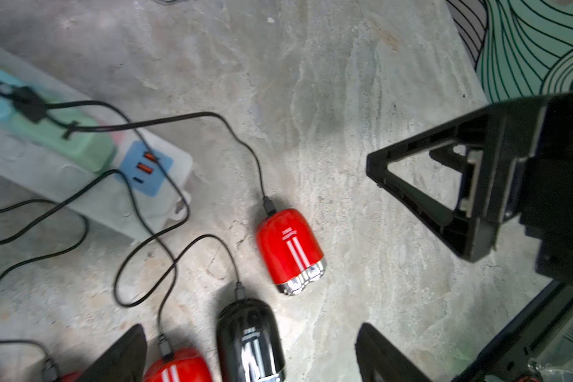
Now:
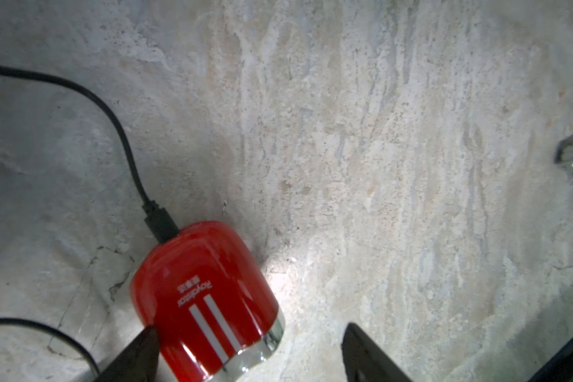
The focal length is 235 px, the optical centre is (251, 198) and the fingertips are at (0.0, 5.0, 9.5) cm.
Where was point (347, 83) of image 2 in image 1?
[348, 150]
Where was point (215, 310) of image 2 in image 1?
[298, 245]
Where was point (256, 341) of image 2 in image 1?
[316, 263]
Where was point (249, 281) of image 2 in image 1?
[311, 236]
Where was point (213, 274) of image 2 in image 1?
[297, 227]
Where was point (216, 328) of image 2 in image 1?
[298, 253]
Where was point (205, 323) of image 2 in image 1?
[293, 250]
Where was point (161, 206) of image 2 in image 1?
[269, 199]
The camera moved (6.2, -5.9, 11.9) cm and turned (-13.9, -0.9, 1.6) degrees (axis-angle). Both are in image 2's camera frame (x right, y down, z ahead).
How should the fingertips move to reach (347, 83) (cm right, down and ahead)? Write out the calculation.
Same point in image 1: (348, 150)
Lens distortion: small
Corrected for the turn = (348, 150) rotated by (13.9, 0.9, -1.6) degrees = (359, 82)
Disparity in x = 359 - 347 = 12 px
Pixels from centre = 359 - 251 = 108 px
Depth = (focal length * move right - pixels from centre * move ahead) / disparity = (235 * 6.2 - 108 * 11.9) / 12 = (1457 - 1285.2) / 12 = 171.8 / 12 = 14.3 cm
Right of the camera ≈ 5.8 cm
Down from the camera ≈ -6.6 cm
Offset = (right, down, depth) - fingertips = (5.8, -6.6, 14.3) - (0.0, 5.0, 9.5) = (5.8, -11.6, 4.8) cm
Between the fingers? no
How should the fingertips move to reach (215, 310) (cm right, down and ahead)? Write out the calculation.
Same point in image 1: (298, 245)
Lens distortion: small
Corrected for the turn = (298, 245) rotated by (13.9, 0.9, -1.6) degrees = (301, 186)
Disparity in y = 186 - 310 = -124 px
Pixels from centre = 186 - 198 = -12 px
Depth = (focal length * move down - pixels from centre * move ahead) / disparity = (235 * (-5.9) - (-12) * 11.9) / (-124) = (-1386.5 - (-142.8)) / (-124) = -1243.7 / (-124) = 10.0 cm
Right of the camera ≈ -1.5 cm
Down from the camera ≈ 4.5 cm
Offset = (right, down, depth) - fingertips = (-1.5, 4.5, 10.0) - (0.0, 5.0, 9.5) = (-1.5, -0.5, 0.5) cm
Between the fingers? maybe
